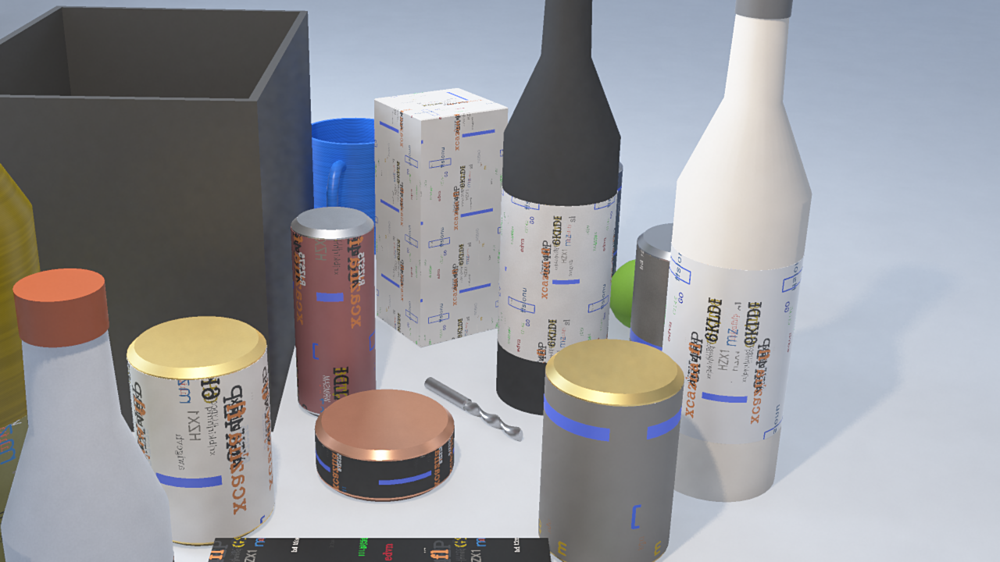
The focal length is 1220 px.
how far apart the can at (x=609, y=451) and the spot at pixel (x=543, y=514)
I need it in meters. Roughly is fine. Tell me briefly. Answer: Approximately 0.07 m.
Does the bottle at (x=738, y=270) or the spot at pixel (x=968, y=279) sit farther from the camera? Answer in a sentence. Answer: The spot at pixel (x=968, y=279) is the farther one.
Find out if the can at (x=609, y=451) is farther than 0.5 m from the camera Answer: yes
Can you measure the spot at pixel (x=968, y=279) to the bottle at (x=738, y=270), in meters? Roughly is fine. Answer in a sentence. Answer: My estimate is 0.49 m.
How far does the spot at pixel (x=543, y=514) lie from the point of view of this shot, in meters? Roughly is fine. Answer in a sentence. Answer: Its depth is about 0.67 m.
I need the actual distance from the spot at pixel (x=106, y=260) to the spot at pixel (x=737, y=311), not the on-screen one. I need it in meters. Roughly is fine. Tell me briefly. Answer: About 0.38 m, straight-line.
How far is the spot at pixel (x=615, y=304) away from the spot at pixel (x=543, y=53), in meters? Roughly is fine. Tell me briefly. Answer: 0.25 m or so.
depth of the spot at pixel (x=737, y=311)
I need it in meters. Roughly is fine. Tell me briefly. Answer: 0.68 m from the camera.
